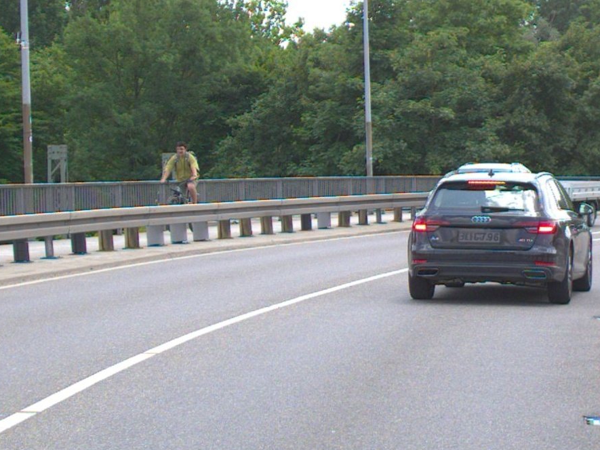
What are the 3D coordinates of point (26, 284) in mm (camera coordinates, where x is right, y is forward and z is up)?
(-3204, 27242, -695)

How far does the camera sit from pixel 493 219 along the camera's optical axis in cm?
2442

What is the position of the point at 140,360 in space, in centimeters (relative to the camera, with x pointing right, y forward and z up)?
(-119, 1737, -100)

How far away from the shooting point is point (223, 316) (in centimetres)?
2239

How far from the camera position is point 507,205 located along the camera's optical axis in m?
24.4

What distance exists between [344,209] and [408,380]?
30.7 meters

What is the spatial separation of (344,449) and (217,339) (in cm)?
728

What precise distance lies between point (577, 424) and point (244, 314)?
920cm

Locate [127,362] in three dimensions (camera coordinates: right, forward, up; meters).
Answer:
(-1.28, 17.31, -1.02)

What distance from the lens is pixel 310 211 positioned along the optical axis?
4486 centimetres

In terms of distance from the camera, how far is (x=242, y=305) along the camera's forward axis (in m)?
24.0

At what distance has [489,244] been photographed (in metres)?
24.1

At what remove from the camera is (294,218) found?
44.3 m

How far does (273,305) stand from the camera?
24.1 metres

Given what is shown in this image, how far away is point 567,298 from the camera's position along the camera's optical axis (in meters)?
24.6

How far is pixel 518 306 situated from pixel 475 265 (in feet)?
2.96
